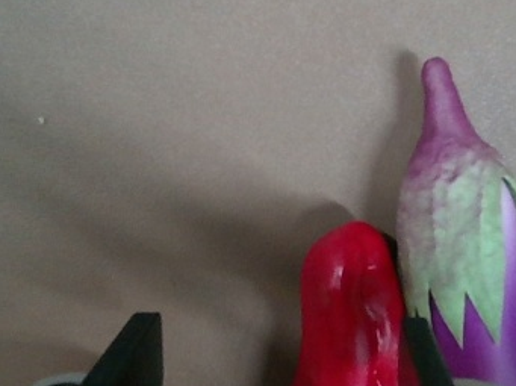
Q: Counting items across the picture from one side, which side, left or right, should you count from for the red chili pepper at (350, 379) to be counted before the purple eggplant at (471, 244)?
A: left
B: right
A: A: left
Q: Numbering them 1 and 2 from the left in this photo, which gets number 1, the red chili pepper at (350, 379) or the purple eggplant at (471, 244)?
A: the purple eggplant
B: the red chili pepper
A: B: the red chili pepper
